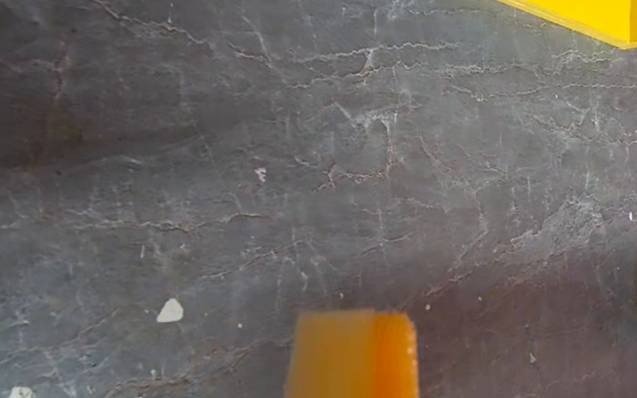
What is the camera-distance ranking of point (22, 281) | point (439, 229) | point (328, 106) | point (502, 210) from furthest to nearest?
1. point (502, 210)
2. point (439, 229)
3. point (328, 106)
4. point (22, 281)

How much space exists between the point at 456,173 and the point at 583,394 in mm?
186

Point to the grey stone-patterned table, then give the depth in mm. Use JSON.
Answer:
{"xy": [111, 163], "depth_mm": 211}

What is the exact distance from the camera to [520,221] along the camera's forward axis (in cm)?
30.8

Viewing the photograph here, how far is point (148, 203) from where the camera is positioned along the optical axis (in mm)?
217

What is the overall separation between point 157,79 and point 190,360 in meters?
0.10

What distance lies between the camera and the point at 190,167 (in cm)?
22.3

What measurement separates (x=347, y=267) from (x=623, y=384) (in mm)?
261

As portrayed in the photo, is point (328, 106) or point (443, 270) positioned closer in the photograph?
point (328, 106)

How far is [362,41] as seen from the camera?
9.92 inches

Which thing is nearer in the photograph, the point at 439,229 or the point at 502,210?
the point at 439,229

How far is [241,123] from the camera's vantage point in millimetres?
230

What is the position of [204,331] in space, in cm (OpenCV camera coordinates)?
(-4.2, 4.8, 23.0)

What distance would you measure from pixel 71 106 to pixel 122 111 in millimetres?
15

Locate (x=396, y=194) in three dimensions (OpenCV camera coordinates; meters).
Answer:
(0.041, -0.002, 0.266)

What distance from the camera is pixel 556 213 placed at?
323mm

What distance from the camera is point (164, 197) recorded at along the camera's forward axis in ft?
0.72

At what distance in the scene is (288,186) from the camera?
0.24m
